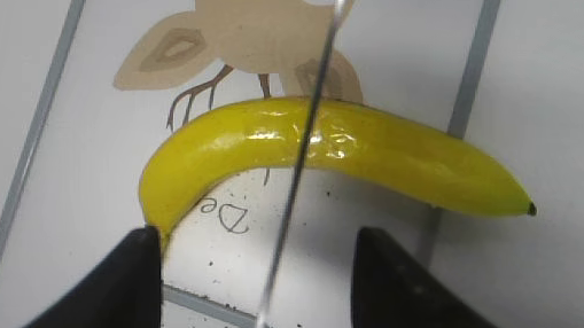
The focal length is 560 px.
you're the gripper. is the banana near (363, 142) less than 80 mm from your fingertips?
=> Nope
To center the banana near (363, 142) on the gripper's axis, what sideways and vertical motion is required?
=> Right 50 mm and down 27 mm
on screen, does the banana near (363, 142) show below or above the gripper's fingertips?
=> Above
